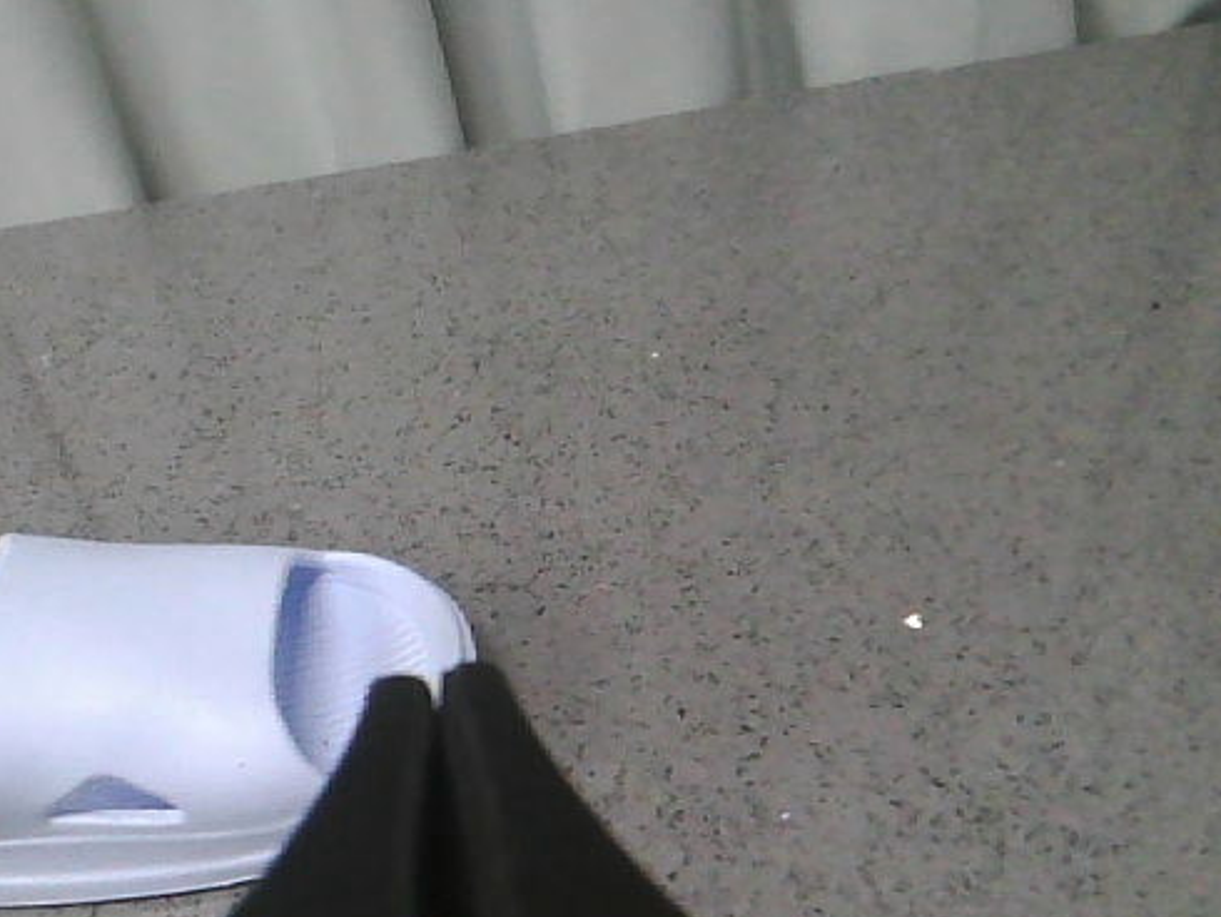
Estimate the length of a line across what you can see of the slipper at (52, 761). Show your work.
True span ≈ 9.2 cm
Edges: (42, 540), (59, 901)
Span in pixels = √((59 − 42)² + (901 − 540)²) = 361 px
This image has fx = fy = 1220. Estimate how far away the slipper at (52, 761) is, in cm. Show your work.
Distance from the camera = focal length × true span / span in pixels = 1220 × 9.2 / 361 = 31.1 cm
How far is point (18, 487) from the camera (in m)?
0.452
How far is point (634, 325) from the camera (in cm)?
46.1
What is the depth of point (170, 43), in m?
0.605
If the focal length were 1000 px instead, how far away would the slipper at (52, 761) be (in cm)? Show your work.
Distance from the camera = focal length × true span / span in pixels = 1000 × 9.2 / 361 = 25.5 cm
